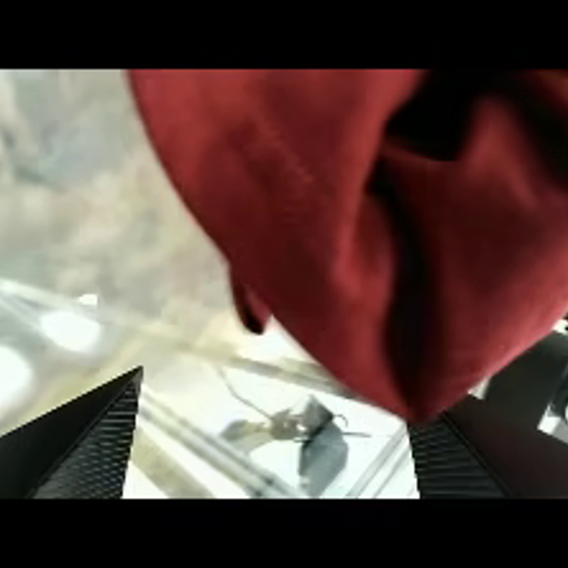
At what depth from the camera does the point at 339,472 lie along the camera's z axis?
441 millimetres

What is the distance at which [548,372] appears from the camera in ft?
2.25

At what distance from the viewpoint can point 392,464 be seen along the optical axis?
527 mm

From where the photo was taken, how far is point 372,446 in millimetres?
473

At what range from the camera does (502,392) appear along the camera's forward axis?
28.48 inches

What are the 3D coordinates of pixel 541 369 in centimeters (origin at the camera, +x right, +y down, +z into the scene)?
(28.5, 9.5, 69.0)

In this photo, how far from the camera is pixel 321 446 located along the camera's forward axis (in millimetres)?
406

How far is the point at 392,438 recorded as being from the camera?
1.648 feet

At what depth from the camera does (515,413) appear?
2.355 ft

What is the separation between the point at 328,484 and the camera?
1.421ft
